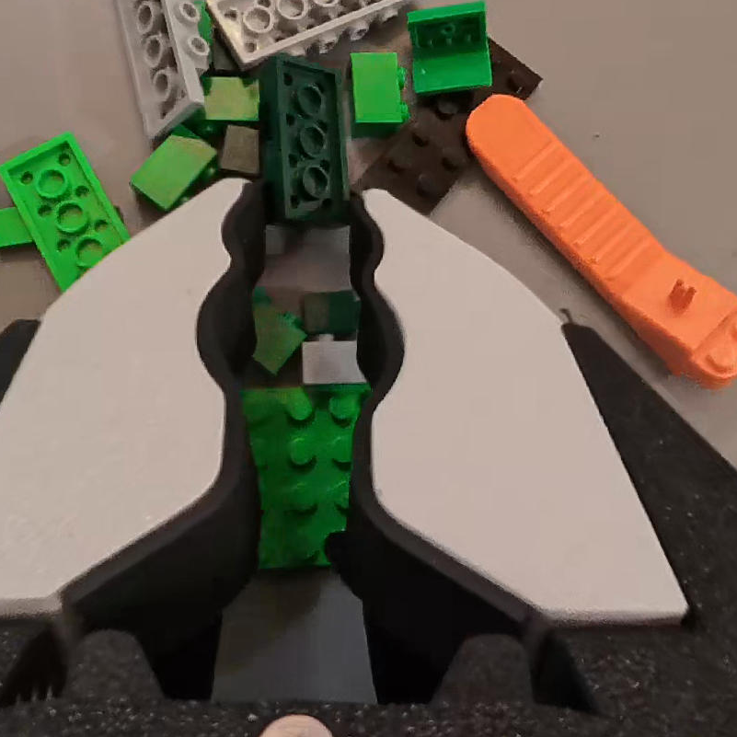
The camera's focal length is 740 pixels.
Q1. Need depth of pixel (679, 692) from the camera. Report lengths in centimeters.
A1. It's roughly 6.4 cm from the lens.

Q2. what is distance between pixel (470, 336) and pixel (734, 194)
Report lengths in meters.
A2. I'd say 0.104 m.

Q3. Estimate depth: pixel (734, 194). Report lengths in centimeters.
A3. About 16.6 cm from the camera.

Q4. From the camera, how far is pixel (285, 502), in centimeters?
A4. Approximately 13.9 cm.

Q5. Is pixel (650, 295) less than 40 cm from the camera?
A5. Yes.

